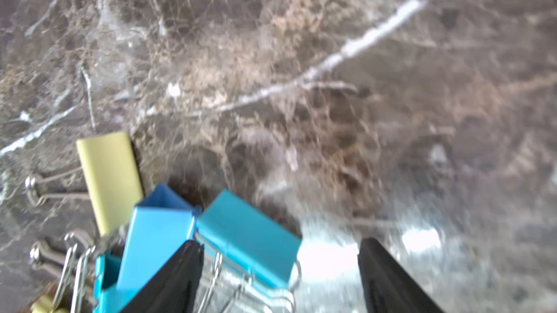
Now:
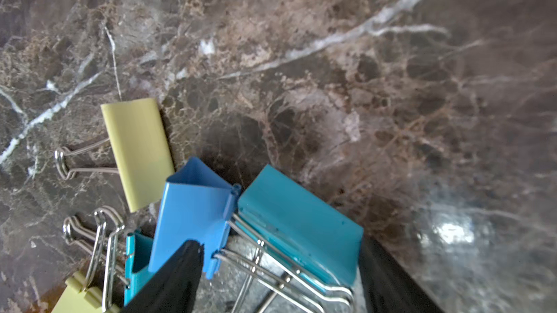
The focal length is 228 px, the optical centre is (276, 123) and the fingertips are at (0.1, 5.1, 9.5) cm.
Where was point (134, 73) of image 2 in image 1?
[107, 109]
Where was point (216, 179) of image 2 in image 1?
[180, 202]
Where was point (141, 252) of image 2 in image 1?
[110, 272]
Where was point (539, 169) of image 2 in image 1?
[422, 190]
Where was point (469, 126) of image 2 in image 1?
[374, 158]
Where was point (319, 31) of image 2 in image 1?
[264, 82]
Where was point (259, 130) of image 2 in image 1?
[218, 160]
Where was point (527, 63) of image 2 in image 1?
[409, 113]
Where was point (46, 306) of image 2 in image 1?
out of view
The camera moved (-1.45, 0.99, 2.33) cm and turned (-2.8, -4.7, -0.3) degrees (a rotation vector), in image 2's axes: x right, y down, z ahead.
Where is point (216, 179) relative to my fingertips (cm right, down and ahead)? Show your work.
In image 1: (180, 202)
Lens distortion: small
With the camera's turn undone = (180, 202) rotated by (2.8, 4.7, 0.3) degrees = (202, 187)
Disparity in x = 202 - 216 = -14 px
Pixels from centre = 202 - 276 = -74 px
Depth = (focal length · move right - pixels from centre · move ahead) / disparity = (228 · (-1.45) - (-74) · 2.33) / (-14) = (-330.6 - (-172.42)) / (-14) = -158.18 / (-14) = 11.3 cm
Right of the camera ≈ -3.0 cm
Down from the camera ≈ 2.6 cm
From the fingertips = (right, down, depth) - fingertips = (-3.0, 2.6, 11.3) - (0.1, 5.1, 9.5) = (-3.1, -2.5, 1.8) cm
Between the fingers? no
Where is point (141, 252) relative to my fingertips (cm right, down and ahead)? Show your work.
In image 1: (110, 272)
Lens distortion: small
With the camera's turn undone = (110, 272) rotated by (2.8, 4.7, 0.3) degrees = (141, 249)
Disparity in y = 249 - 252 = -3 px, too small to triangulate
Depth ≈ 13.9 cm
Right of the camera ≈ -8.3 cm
Down from the camera ≈ 7.4 cm
From the fingertips = (right, down, depth) - fingertips = (-8.3, 7.4, 13.9) - (0.1, 5.1, 9.5) = (-8.4, 2.3, 4.4) cm
Between the fingers? no
